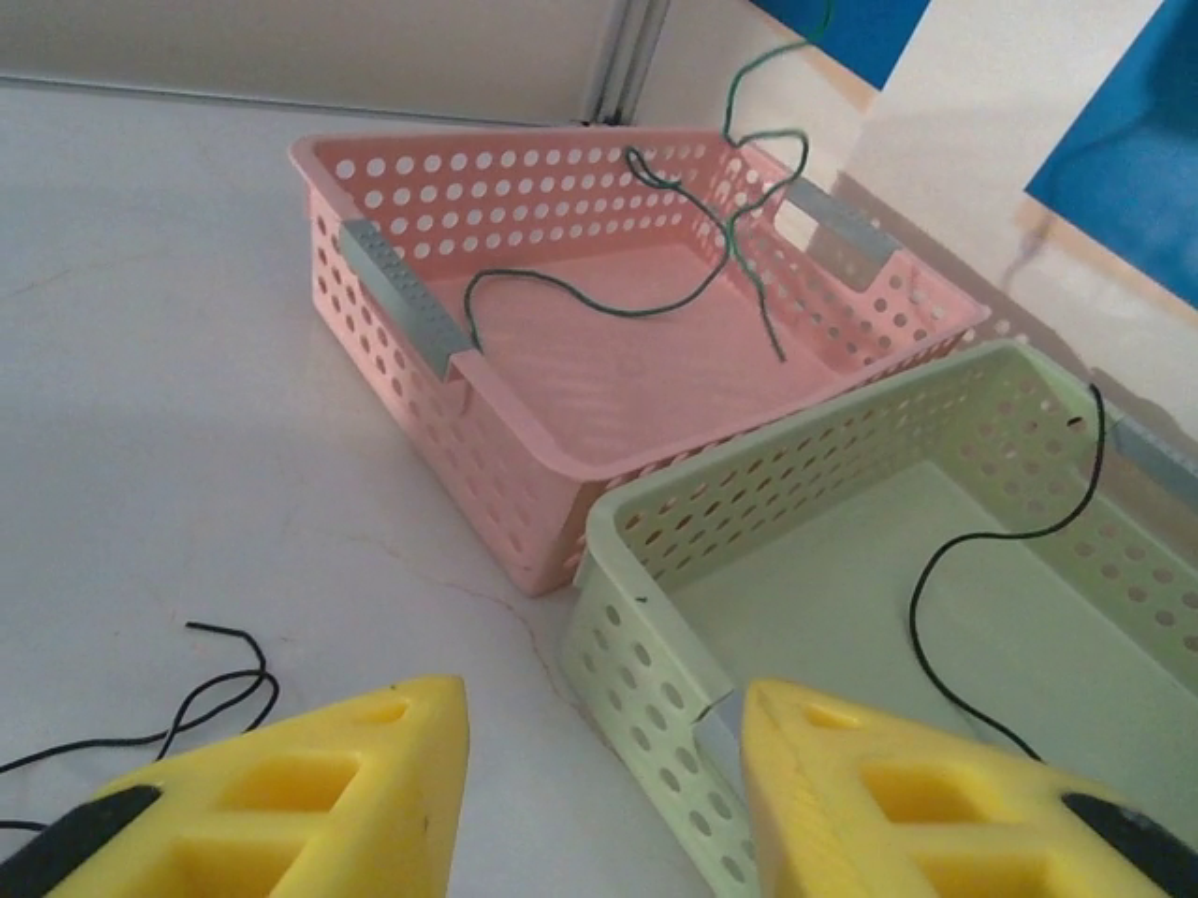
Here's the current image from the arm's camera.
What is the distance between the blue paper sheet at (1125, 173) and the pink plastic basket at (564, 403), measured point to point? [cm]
30.8

